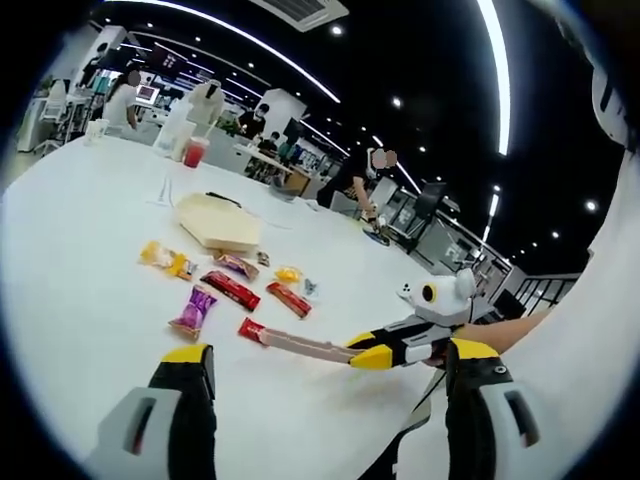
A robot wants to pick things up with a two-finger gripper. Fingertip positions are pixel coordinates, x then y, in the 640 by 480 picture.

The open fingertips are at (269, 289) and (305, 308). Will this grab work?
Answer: No

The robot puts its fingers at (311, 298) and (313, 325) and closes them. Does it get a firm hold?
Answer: No

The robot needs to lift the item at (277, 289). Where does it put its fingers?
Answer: [[274, 304], [298, 294]]

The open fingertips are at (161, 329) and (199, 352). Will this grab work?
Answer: No

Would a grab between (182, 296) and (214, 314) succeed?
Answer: Yes

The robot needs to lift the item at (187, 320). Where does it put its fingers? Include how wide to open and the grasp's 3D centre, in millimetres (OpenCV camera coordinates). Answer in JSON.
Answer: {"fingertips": [[180, 301], [213, 319]], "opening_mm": 50, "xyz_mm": [-164, 80, 219]}

